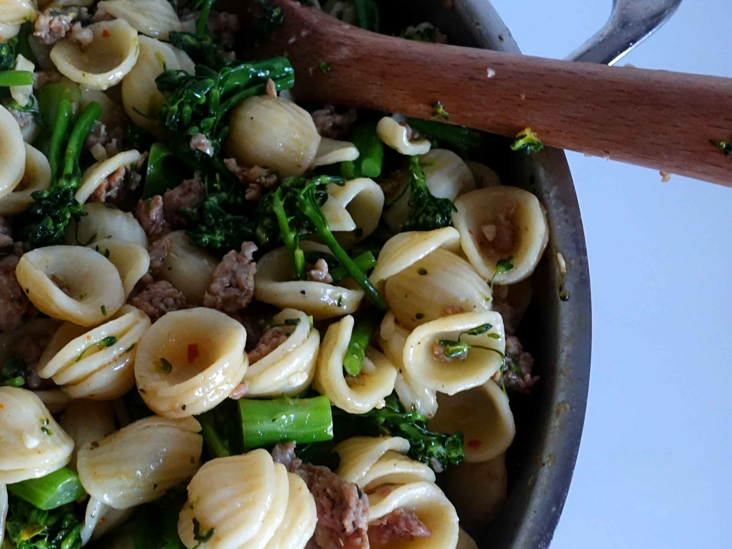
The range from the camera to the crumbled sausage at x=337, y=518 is 7.2 in.
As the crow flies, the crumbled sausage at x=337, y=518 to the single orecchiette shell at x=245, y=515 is 0.7 in.
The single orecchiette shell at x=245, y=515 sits 6.7 in from the camera.
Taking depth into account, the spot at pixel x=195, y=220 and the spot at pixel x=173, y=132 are 0.6 in apart.
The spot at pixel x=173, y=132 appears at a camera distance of 8.0 in.
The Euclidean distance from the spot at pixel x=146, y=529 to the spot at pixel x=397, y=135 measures 3.2 in.
